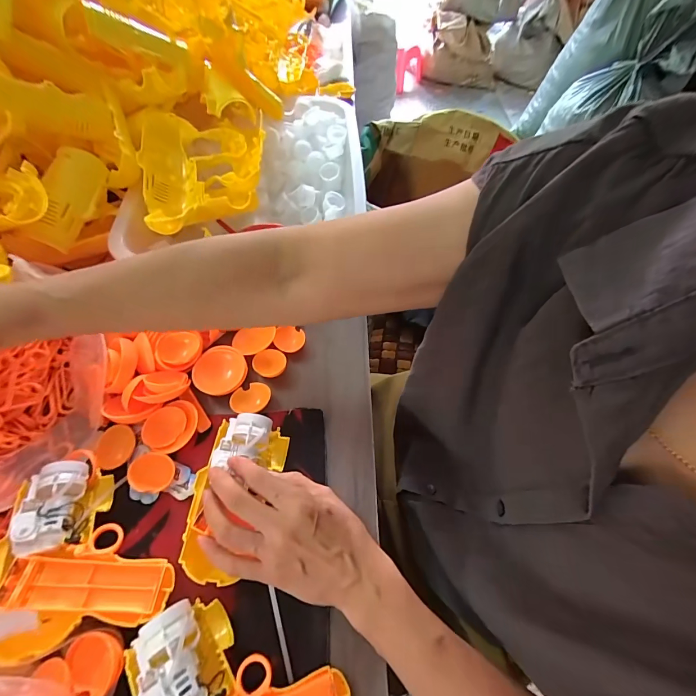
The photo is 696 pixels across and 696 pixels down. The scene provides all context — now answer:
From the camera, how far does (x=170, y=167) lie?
436mm

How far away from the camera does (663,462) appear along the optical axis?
17.5 centimetres

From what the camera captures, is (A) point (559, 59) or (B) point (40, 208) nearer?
(B) point (40, 208)

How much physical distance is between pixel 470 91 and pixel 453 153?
5.466 feet

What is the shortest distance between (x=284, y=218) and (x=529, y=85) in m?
2.40

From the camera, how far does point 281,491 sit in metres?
0.28

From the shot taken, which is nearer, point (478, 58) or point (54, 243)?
point (54, 243)

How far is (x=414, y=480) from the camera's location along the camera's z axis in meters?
0.39

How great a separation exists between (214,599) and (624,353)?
12.84 inches

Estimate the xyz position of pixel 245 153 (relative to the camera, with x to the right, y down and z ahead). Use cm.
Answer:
(-14.0, -26.4, 47.1)

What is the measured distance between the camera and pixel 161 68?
17.43 inches

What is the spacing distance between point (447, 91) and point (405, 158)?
5.543 ft

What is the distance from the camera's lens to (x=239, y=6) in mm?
586

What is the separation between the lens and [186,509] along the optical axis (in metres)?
0.33

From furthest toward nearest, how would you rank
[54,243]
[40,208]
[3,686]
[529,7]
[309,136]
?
[529,7]
[309,136]
[54,243]
[40,208]
[3,686]

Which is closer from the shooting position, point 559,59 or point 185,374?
point 185,374

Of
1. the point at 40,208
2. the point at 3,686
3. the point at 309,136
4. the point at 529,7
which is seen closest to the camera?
the point at 3,686

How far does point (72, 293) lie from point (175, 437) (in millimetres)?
184

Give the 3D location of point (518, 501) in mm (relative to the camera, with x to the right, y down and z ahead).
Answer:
(128, 116, 266)

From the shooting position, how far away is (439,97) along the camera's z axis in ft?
6.78

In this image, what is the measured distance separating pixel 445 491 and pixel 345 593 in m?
0.14

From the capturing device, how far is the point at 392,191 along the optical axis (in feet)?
2.99

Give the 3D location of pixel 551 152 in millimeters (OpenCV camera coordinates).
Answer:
(108, -104, 184)
